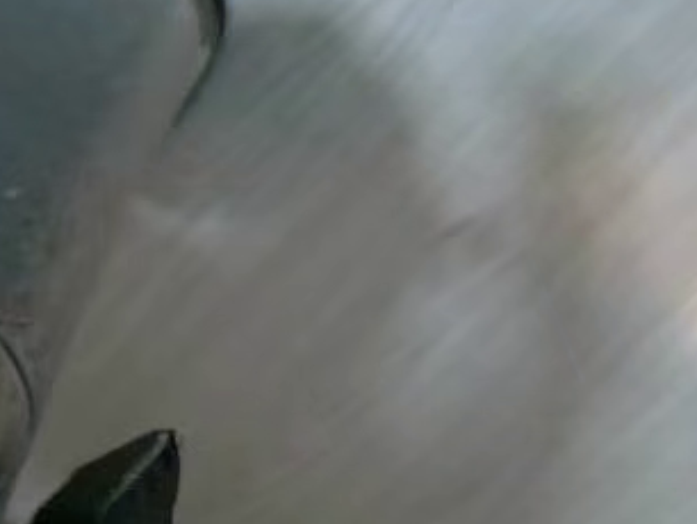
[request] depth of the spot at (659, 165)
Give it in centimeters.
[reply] 55.2
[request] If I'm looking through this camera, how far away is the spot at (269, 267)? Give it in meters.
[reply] 0.566
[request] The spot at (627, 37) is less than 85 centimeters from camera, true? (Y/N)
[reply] Y
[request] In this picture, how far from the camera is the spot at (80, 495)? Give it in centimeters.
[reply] 8.6
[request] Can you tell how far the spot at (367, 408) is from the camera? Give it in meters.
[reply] 0.590
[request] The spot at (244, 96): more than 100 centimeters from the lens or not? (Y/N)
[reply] N
